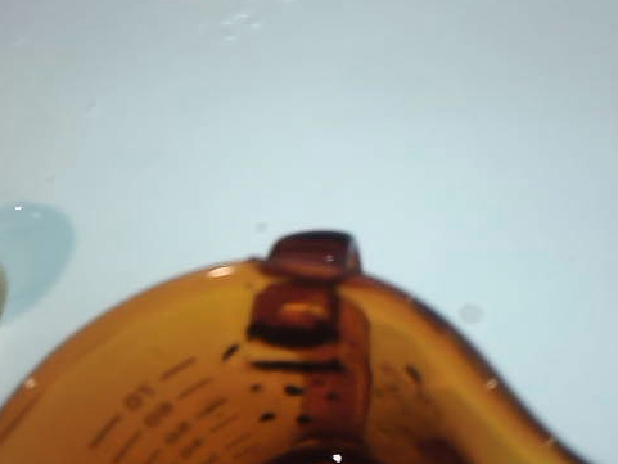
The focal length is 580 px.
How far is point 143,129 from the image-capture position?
0.201 metres

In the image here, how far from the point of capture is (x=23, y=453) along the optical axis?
0.067 metres

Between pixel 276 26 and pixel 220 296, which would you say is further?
pixel 276 26

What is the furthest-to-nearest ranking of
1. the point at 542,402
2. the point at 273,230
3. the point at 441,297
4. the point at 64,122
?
the point at 64,122 > the point at 273,230 > the point at 441,297 > the point at 542,402

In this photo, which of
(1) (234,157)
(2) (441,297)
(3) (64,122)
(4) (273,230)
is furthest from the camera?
(3) (64,122)

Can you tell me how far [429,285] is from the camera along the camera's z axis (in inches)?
5.45

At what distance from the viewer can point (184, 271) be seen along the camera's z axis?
0.512 feet

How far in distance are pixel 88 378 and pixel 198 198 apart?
0.347ft

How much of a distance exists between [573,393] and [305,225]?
78mm

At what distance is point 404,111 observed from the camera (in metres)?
0.182

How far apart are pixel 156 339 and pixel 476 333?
0.257 ft

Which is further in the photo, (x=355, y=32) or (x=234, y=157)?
(x=355, y=32)

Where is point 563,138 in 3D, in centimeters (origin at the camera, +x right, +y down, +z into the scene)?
(7.0, -2.6, 16.1)

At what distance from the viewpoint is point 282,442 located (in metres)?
0.097

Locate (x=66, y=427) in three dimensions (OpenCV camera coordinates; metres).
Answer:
(-0.029, 0.023, 0.071)

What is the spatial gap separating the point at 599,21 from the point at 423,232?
0.103 metres

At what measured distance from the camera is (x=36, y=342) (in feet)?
0.493

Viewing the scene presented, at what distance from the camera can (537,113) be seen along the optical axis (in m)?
0.170

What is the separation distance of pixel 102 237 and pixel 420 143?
0.096 metres

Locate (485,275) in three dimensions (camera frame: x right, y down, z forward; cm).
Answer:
(4.2, 1.0, 13.7)

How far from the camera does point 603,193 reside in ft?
0.481

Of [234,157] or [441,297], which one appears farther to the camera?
[234,157]
